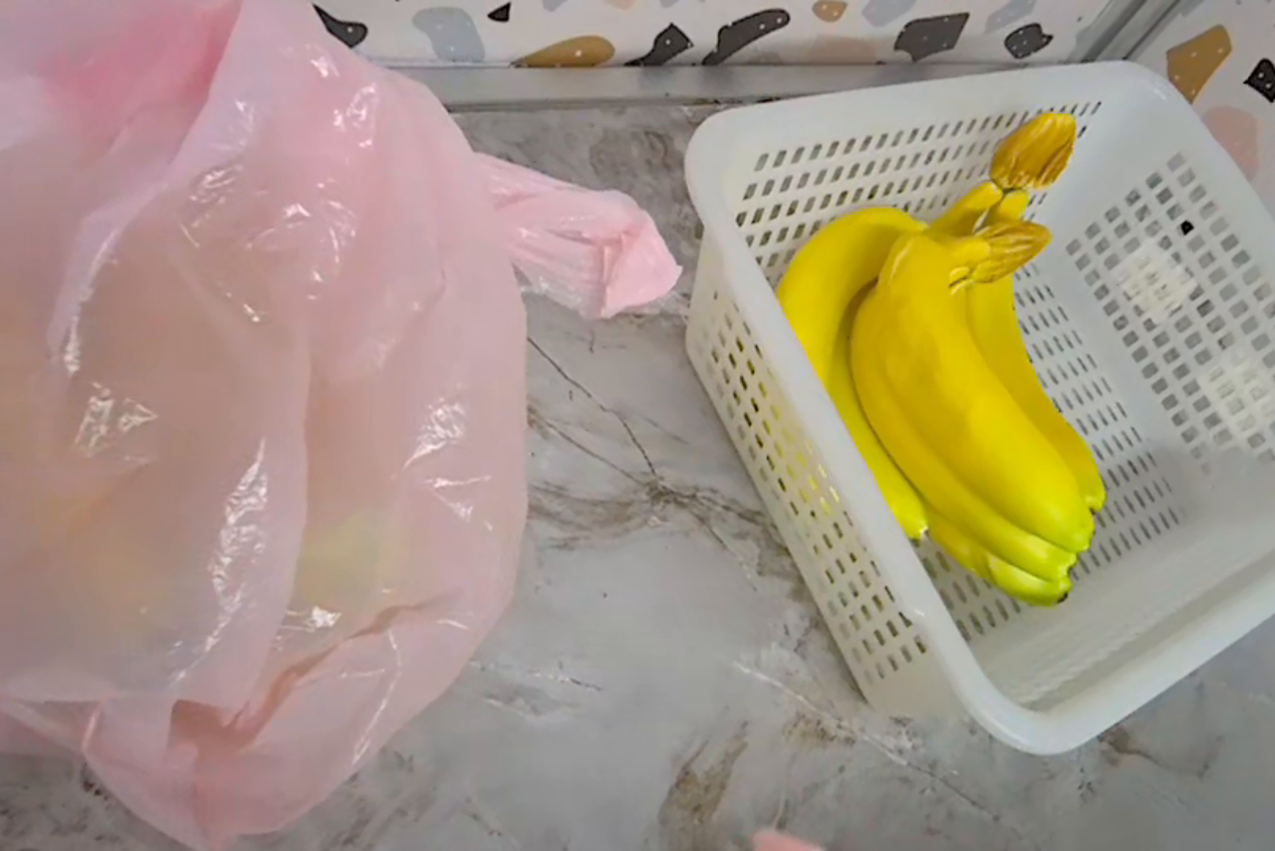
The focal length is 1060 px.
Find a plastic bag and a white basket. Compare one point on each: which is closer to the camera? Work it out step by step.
Plastic bag: at (139, 313), depth ≈ 23.6 cm
White basket: at (1190, 344), depth ≈ 59.5 cm
Compare the depths: 23.6 < 59.5
Answer: plastic bag
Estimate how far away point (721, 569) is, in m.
0.462
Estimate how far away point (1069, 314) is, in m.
0.621
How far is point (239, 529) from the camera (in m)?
0.250
